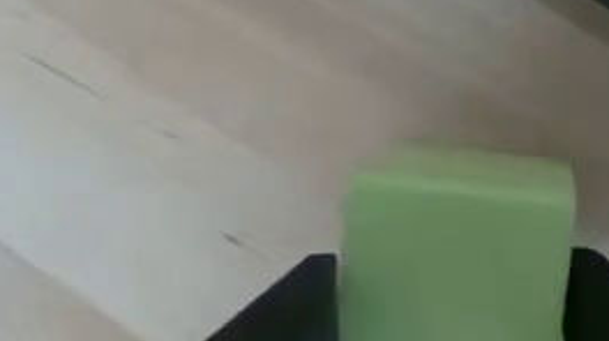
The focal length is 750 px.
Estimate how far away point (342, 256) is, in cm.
10.3
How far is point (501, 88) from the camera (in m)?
0.122
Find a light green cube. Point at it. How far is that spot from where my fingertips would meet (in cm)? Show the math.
Where the fingertips would meet: pixel (455, 294), depth ~ 10.9 cm
Light green cube: pixel (460, 215), depth ~ 10.0 cm
Forward = object depth - fingertip depth = 10.0 - 10.9 = -0.9 cm
Right of the fingertips ~ 0.0 cm
Down from the fingertips ~ -1.2 cm
Distance = sqrt(forward**2 + right**2 + down**2) = sqrt((-0.9)**2 + 0.0**2 + (-1.2)**2) = 1.5 cm
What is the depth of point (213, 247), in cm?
14.2
